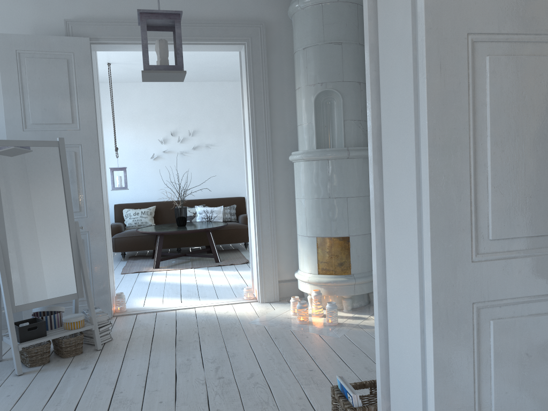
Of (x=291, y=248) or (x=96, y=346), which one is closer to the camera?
(x=96, y=346)

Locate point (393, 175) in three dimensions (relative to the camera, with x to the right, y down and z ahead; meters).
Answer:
(0.37, -0.12, 1.47)

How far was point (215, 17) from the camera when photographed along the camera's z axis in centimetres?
414

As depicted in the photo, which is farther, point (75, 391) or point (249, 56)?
point (249, 56)

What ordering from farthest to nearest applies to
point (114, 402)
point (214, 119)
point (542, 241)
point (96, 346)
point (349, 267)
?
point (214, 119) → point (349, 267) → point (96, 346) → point (114, 402) → point (542, 241)

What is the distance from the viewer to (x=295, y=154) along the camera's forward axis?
399 cm

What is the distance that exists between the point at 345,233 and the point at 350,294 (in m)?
0.50

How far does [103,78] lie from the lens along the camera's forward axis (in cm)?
745

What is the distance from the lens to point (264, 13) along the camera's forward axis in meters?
4.22

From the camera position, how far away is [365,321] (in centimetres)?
363

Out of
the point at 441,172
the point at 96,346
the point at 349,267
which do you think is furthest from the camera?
the point at 349,267

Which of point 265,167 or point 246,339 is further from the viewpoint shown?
point 265,167

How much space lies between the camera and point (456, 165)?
4.13 feet

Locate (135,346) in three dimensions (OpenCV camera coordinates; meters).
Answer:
(-0.97, 0.93, 3.34)

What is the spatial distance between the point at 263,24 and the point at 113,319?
286cm

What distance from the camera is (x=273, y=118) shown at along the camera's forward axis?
4.30 meters

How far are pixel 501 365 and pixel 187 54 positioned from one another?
5853 millimetres

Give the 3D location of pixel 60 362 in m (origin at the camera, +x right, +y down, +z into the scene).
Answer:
(-1.40, 0.97, 3.11)

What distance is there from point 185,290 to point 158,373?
7.02 ft

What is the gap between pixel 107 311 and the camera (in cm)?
403

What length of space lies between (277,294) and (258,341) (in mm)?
1051

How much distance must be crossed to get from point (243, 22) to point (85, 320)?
2764mm

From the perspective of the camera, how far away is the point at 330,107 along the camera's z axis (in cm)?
393
